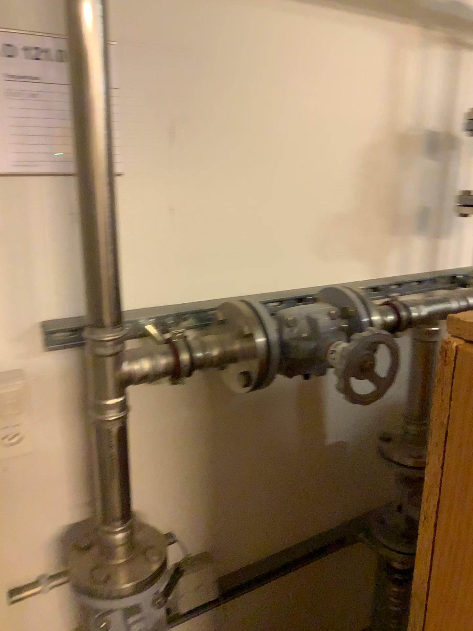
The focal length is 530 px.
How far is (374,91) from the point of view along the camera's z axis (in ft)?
3.86

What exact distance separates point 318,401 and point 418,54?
852mm

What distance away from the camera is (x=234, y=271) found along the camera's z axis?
1.10 metres

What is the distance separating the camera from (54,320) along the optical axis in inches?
35.7

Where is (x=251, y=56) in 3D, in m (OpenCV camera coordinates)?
(0.03, -0.49, 1.01)

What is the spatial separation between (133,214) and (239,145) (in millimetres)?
261

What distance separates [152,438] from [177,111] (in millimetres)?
650

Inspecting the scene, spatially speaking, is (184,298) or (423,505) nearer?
(423,505)

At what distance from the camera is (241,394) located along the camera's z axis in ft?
3.79

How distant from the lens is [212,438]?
117 centimetres

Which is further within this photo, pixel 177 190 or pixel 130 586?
pixel 177 190

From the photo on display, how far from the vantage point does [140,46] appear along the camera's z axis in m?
0.90

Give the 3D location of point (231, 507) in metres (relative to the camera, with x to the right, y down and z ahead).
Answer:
(-0.01, 0.47, 1.25)

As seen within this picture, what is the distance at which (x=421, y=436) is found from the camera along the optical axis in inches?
49.1

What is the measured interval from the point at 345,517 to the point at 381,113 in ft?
3.49

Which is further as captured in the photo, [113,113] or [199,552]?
[199,552]

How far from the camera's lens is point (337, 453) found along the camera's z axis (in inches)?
54.8

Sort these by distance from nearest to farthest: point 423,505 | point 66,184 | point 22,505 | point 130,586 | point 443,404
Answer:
point 443,404 < point 423,505 < point 130,586 < point 66,184 < point 22,505

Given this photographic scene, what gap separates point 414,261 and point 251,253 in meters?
0.50

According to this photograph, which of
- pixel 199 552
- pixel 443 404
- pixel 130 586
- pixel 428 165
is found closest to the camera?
pixel 443 404

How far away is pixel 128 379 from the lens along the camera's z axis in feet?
2.63

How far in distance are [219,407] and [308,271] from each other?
364mm

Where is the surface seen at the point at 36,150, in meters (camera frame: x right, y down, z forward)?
(-0.32, -0.26, 0.85)
